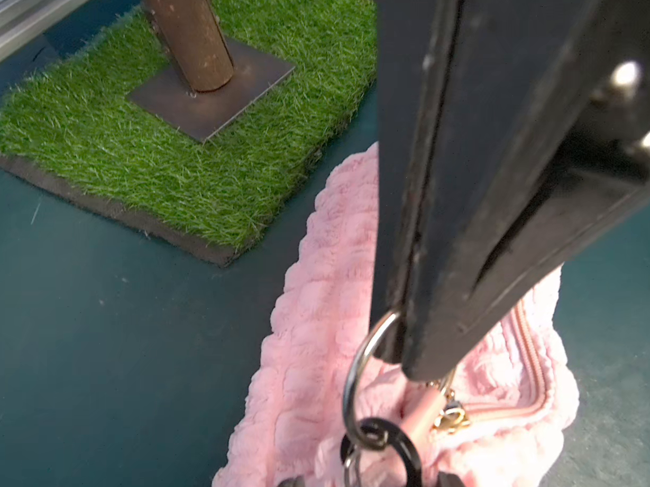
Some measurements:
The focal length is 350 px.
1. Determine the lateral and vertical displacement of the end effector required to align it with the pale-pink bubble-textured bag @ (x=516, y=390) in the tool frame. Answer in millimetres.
47 to the right; 3 up
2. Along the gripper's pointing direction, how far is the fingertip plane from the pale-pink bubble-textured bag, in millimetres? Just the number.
25
